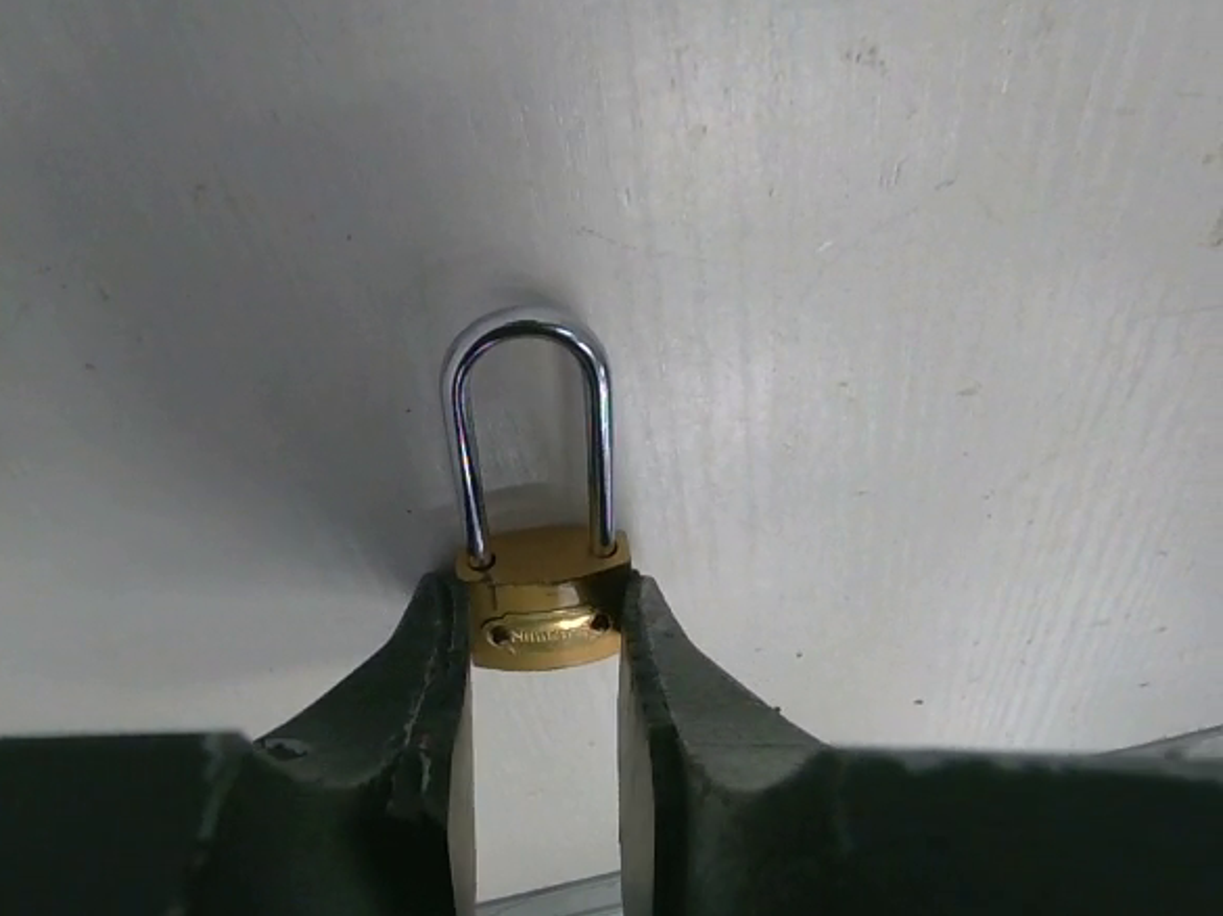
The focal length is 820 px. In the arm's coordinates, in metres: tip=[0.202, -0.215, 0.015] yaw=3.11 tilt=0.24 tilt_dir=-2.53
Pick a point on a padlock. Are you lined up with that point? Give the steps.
Padlock: pixel (546, 584)
Where the gripper would land: (555, 588)
Offset right in the image: about -0.003 m
Offset up in the image: about 0.011 m
Image right, in the arm's axes = (cos(yaw), sin(yaw)) = (cos(3.11), sin(3.11)) = (-1.000, 0.032)
Image up, in the arm's axes = (-sin(yaw), cos(yaw)) = (-0.032, -1.000)
Move = offset right * image right + offset up * image up = -0.003 * (-1.000, 0.032) + 0.011 * (-0.032, -1.000) = (0.003, -0.011) m
New position = tip + move = (0.202, -0.215) + (0.003, -0.011) = (0.205, -0.226) m
Length of the move = sqrt(0.003^2 + (-0.011)^2) = 0.011 m
Lined up (within 0.02 m)? 0.011 < 0.02, so yes
